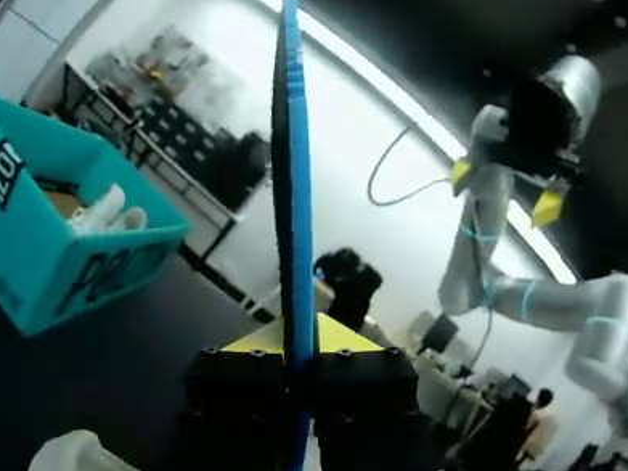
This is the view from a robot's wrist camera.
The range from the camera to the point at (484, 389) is 3527 mm.
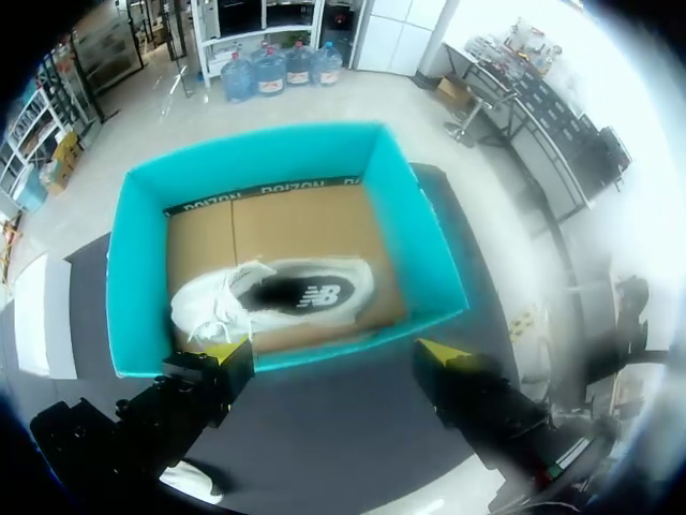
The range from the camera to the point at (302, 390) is 303 mm.
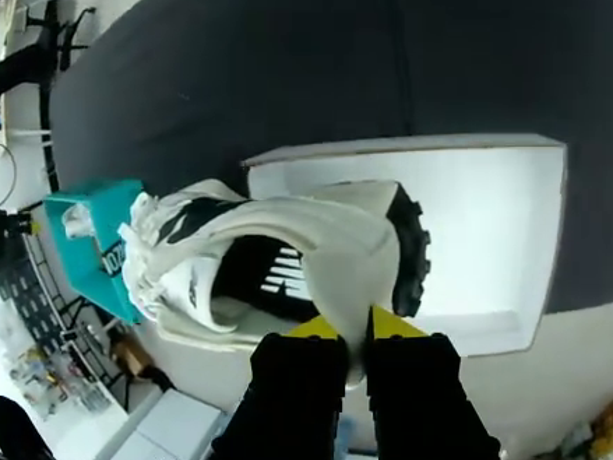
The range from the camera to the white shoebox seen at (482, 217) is 353 mm.
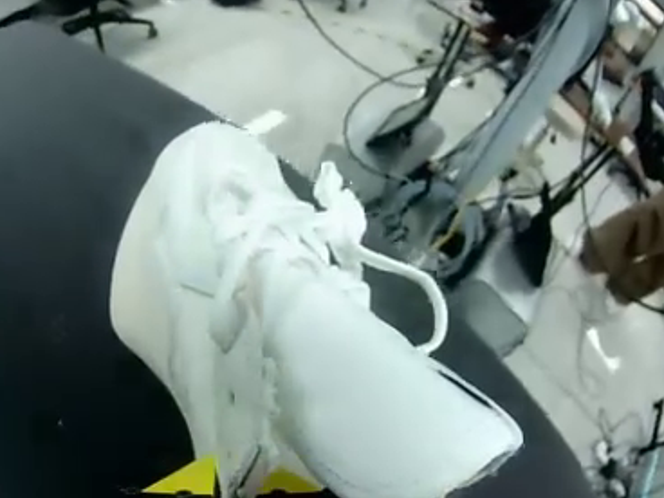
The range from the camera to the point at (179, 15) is 2045 mm.
